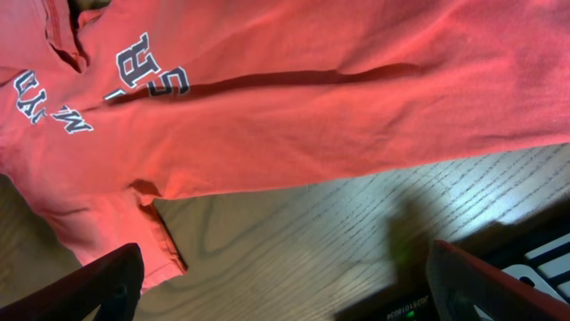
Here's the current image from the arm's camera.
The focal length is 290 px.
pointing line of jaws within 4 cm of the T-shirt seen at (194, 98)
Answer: no
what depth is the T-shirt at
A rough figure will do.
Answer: 27 cm
